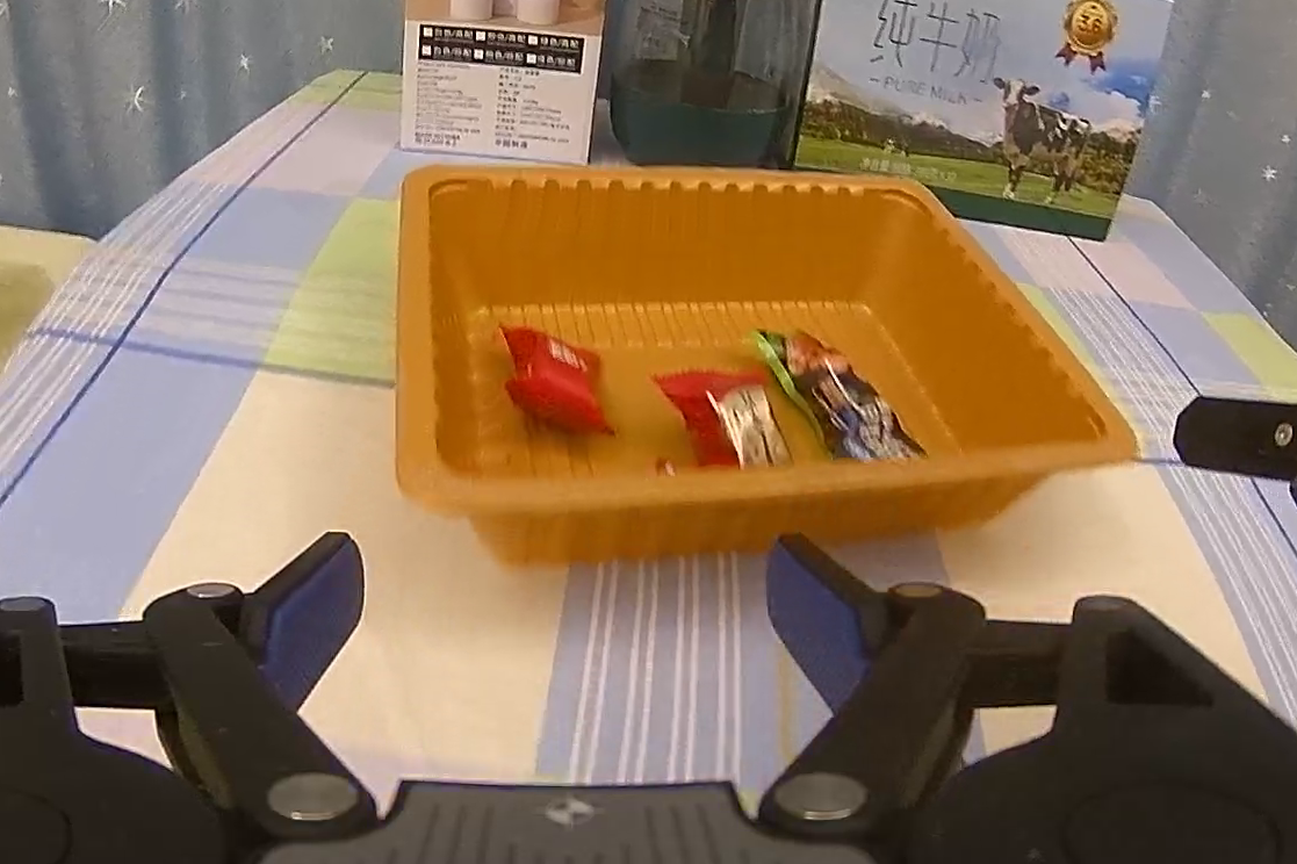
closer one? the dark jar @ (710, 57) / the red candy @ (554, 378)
red candy
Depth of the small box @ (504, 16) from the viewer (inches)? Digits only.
21.5
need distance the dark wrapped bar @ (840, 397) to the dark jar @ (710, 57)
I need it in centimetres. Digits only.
27.7
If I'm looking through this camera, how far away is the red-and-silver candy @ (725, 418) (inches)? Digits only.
12.6
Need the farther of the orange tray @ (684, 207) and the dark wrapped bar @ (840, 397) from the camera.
orange tray
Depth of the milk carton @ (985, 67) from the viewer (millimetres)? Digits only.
536
